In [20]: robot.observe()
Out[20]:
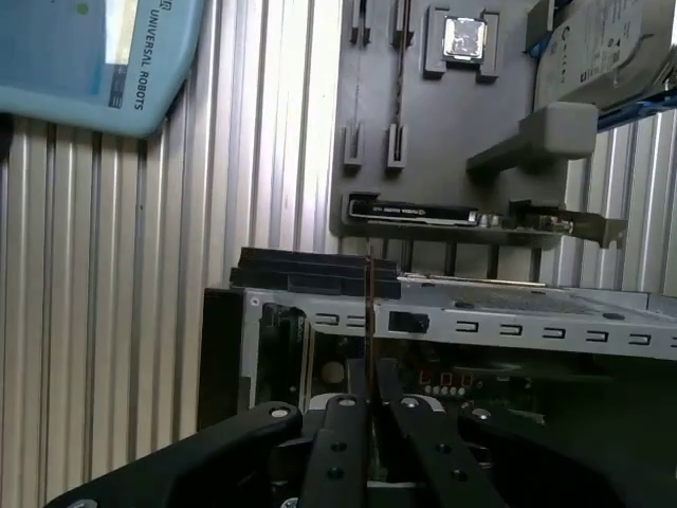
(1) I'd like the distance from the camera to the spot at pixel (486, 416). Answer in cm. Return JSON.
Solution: {"estimate_cm": 10.4}
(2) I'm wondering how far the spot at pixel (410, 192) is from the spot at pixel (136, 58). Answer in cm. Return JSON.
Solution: {"estimate_cm": 24.7}
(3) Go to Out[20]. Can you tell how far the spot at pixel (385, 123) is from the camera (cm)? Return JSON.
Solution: {"estimate_cm": 35.9}
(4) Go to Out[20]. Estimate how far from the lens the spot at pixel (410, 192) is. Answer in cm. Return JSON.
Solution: {"estimate_cm": 36.3}
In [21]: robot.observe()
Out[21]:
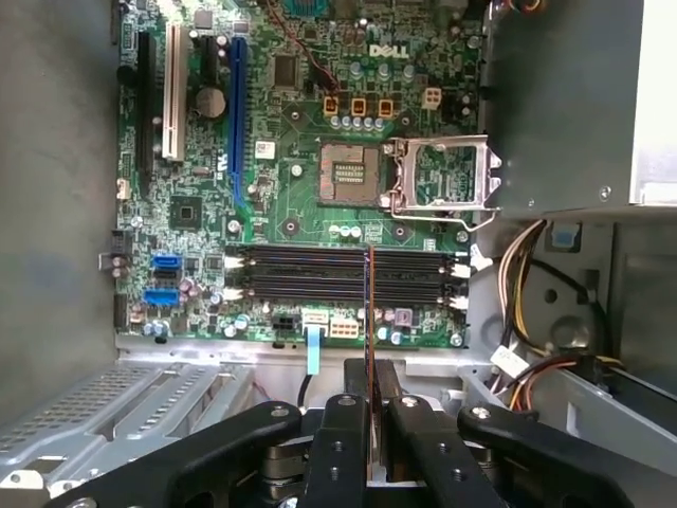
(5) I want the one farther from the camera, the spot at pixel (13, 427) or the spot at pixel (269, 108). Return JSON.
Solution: {"estimate": "spot at pixel (269, 108)"}
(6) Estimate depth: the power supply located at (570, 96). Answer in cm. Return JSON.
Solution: {"estimate_cm": 18.5}
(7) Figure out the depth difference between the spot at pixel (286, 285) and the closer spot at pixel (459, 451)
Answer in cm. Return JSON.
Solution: {"estimate_cm": 19.3}
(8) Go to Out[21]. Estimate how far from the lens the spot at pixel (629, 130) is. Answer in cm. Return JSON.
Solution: {"estimate_cm": 14.7}
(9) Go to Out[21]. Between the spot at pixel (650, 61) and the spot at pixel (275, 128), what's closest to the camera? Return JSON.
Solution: {"estimate": "spot at pixel (650, 61)"}
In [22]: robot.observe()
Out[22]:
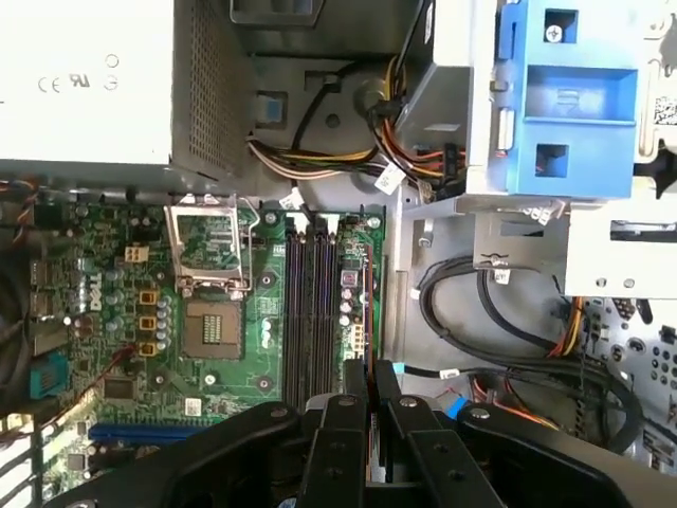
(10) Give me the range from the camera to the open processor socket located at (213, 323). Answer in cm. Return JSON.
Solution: {"estimate_cm": 29.4}
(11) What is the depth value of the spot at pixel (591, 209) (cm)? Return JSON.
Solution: {"estimate_cm": 14.6}
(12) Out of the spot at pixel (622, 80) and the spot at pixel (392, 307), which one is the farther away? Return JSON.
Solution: {"estimate": "spot at pixel (392, 307)"}
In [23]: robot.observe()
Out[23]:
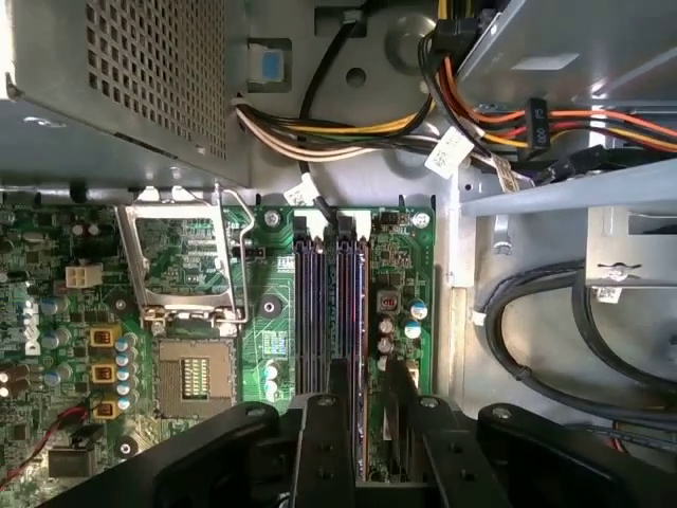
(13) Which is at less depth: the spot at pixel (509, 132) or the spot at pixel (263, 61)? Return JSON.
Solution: {"estimate": "spot at pixel (509, 132)"}
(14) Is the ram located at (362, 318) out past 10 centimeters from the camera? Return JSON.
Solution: {"estimate": true}
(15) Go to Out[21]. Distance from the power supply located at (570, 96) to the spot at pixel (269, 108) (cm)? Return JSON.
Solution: {"estimate_cm": 18.0}
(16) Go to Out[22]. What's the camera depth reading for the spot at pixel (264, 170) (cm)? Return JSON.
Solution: {"estimate_cm": 29.5}
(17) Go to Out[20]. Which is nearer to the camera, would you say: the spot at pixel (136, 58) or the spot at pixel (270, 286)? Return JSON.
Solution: {"estimate": "spot at pixel (270, 286)"}
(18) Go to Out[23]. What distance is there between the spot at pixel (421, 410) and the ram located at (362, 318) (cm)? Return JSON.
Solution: {"estimate_cm": 8.4}
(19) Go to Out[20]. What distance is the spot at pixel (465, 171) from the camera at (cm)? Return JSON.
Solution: {"estimate_cm": 36.5}
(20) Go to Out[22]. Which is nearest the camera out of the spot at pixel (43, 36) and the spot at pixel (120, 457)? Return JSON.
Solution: {"estimate": "spot at pixel (43, 36)"}
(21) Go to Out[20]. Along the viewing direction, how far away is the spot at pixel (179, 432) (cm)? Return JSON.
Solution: {"estimate_cm": 38.0}
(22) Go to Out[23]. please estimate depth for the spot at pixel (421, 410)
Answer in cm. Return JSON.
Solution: {"estimate_cm": 11.0}
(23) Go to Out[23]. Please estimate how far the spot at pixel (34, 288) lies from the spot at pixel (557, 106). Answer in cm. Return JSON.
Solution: {"estimate_cm": 26.4}
